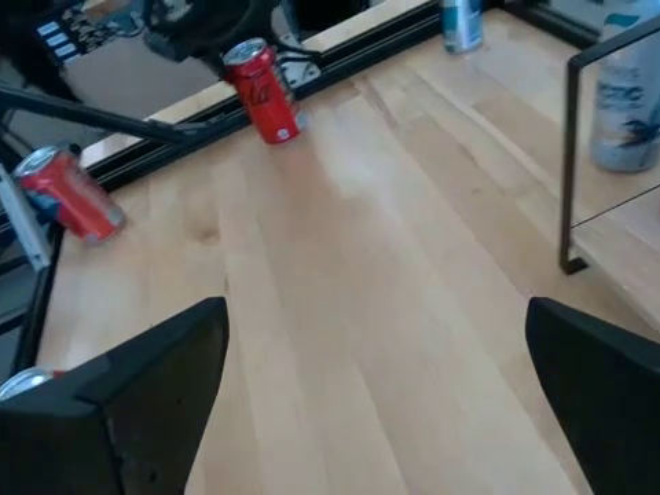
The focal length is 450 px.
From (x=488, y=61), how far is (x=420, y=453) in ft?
1.589

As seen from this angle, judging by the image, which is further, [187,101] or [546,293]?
[187,101]

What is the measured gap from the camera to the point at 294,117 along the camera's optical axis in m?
0.587

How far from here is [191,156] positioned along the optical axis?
671 mm

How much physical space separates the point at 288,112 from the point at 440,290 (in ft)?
1.057

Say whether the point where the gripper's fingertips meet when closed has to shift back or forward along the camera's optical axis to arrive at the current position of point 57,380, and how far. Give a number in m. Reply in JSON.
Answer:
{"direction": "back", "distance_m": 0.042}

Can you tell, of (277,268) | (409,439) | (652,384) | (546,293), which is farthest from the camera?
(277,268)

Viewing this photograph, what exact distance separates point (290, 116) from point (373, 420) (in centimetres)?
39.7

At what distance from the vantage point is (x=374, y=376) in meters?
0.349

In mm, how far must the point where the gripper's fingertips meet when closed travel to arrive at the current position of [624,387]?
50

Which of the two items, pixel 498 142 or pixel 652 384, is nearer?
pixel 652 384

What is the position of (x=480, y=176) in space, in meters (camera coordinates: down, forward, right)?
(-0.071, 0.447, 0.151)

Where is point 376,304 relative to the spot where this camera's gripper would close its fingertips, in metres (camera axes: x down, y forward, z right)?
(0.031, 0.282, 0.027)

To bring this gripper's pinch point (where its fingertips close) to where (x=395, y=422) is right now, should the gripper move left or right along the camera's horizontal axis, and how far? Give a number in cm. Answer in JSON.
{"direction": "right", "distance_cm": 3.4}

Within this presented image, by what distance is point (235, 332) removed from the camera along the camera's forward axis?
16.67 inches

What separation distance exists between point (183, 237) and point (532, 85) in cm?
44.5

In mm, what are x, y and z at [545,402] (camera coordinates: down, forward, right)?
(103, 296, 144)

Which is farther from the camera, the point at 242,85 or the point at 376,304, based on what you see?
the point at 242,85

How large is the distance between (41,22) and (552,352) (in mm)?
2166

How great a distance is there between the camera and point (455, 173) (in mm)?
461

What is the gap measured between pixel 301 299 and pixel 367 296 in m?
0.064

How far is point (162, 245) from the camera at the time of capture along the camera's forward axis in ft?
1.806

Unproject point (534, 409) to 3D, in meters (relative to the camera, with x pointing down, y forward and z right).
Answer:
(0.108, 0.296, 0.136)

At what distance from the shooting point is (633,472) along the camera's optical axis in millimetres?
76

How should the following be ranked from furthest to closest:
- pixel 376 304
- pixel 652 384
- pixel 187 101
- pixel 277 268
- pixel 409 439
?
pixel 187 101
pixel 277 268
pixel 376 304
pixel 409 439
pixel 652 384

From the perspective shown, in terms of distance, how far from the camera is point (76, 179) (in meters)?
0.545

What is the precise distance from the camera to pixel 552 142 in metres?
0.445
